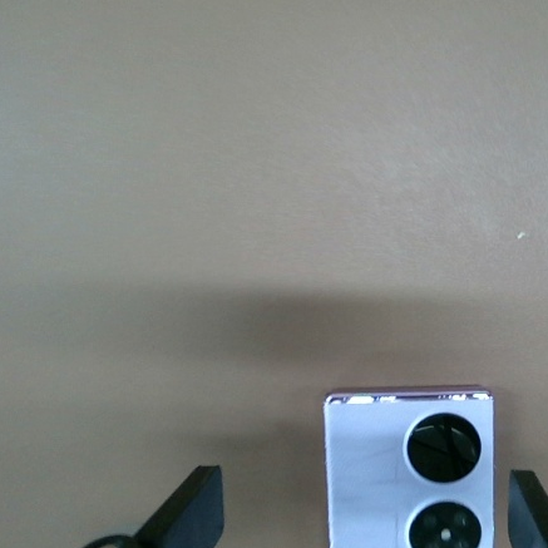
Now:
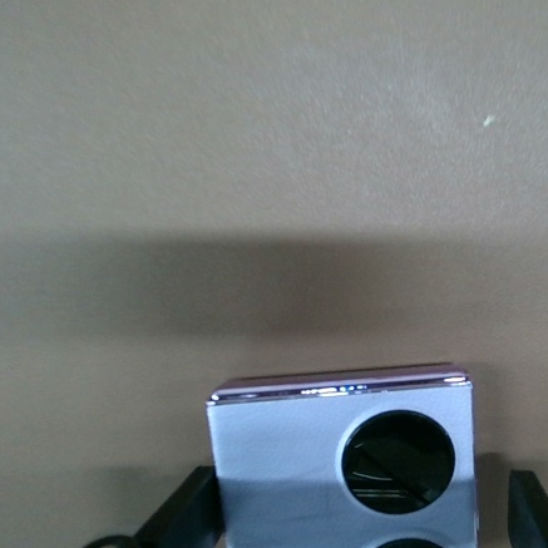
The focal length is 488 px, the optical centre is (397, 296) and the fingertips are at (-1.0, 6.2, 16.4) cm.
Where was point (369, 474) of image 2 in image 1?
[424, 455]
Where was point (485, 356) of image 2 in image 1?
[505, 385]
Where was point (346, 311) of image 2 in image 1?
[412, 347]
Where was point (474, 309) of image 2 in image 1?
[501, 353]
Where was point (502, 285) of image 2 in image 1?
[521, 339]
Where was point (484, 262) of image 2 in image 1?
[511, 324]
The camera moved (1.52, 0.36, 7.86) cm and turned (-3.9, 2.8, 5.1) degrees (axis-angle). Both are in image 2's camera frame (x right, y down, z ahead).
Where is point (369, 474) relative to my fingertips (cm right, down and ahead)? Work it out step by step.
Same point in image 1: (424, 455)
Lens distortion: small
Corrected for the turn = (424, 455) rotated by (3.9, -2.8, -5.1) degrees = (412, 417)
Disparity in y = 417 - 474 = -57 px
Pixels from centre = 417 - 296 = 121 px
Depth = (focal length × move down - pixels from centre × move ahead) / disparity = (488 × 0.36 - 121 × 7.86) / (-57) = (175.68 - 951.06) / (-57) = -775.38 / (-57) = 13.6 cm
Right of the camera = (x - centre x) × depth / focal length = (369 - 397) × 13.6 / 488 = -0.8 cm
Down from the camera = (y - centre y) × depth / focal length = (474 - 296) × 13.6 / 488 = 5.0 cm
From the fingertips = (right, down, depth) - fingertips = (-0.8, 5.0, 13.6) - (-1.0, 6.2, 16.4) = (0.2, -1.2, -2.8) cm
Is that point where the fingertips would close? maybe
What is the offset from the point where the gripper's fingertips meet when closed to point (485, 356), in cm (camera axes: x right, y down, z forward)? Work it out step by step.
Same point in image 1: (505, 385)
Lens distortion: small, but the parallax is too slight for a reliable depth
Estimated depth ≈ 15.1 cm
Right of the camera = (x - centre x) × depth / focal length = (485 - 397) × 15.1 / 488 = 2.7 cm
Down from the camera = (y - centre y) × depth / focal length = (356 - 296) × 15.1 / 488 = 1.9 cm
From the fingertips = (right, down, depth) - fingertips = (2.7, 1.9, 15.1) - (-1.0, 6.2, 16.4) = (3.7, -4.3, -1.3) cm
Is that point where the fingertips would close? no
